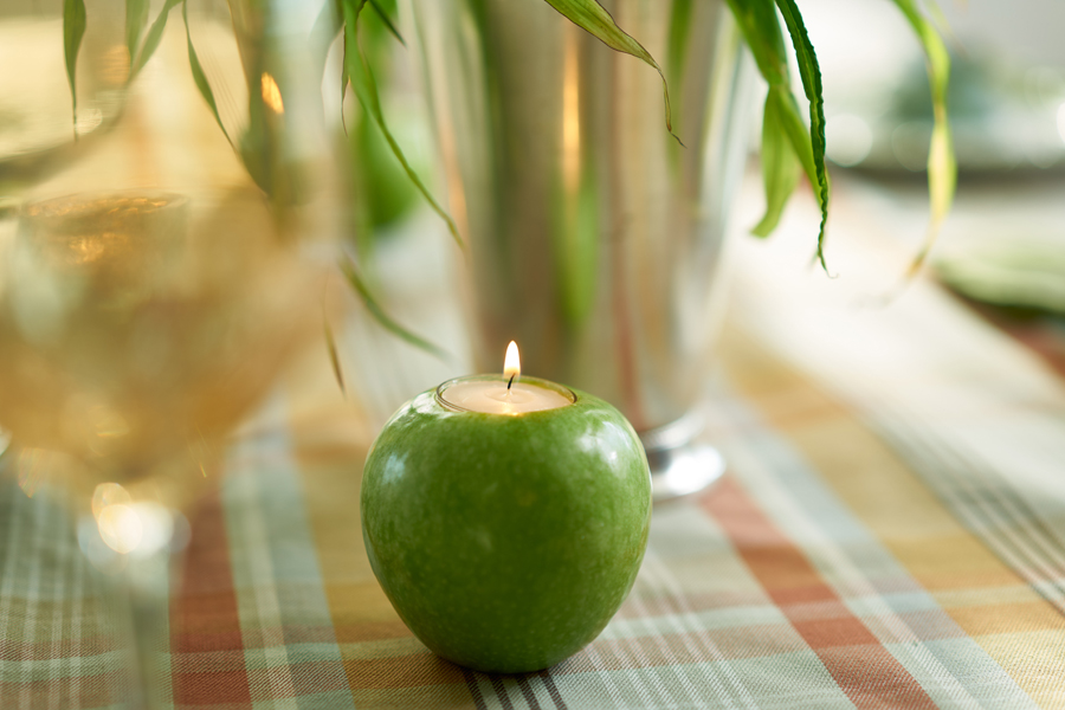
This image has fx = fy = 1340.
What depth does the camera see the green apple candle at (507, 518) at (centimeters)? Close to 35.4 centimeters.
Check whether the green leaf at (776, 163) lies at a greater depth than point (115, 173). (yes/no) yes
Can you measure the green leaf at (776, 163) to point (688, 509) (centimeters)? I get 12.8 centimeters.
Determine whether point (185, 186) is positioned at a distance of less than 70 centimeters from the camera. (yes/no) yes
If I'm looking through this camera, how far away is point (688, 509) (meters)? Depth: 0.485 meters.
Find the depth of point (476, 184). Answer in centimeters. 46.1 centimeters, roughly.
